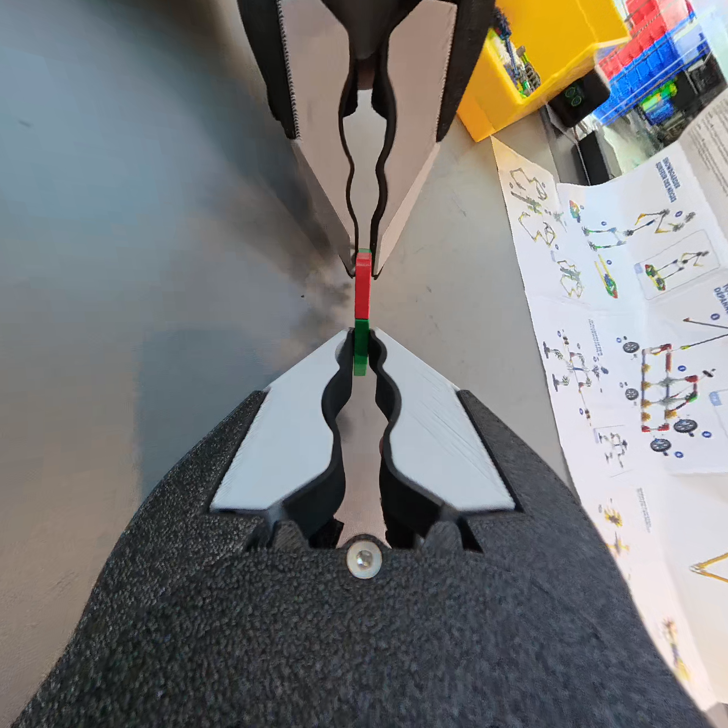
| point (226, 528) to point (189, 516) straight line (mm) | 9 |
| extra depth of point (481, 180) over point (0, 24) (mm) | 182 |
| point (189, 516) camera depth (mm) | 62 |
| farther item, point (138, 305) vs point (226, 528) | point (138, 305) |
| closer: point (84, 220) or point (479, 493) | point (479, 493) |
| true distance point (0, 24) to point (84, 220) (mm) | 83 |
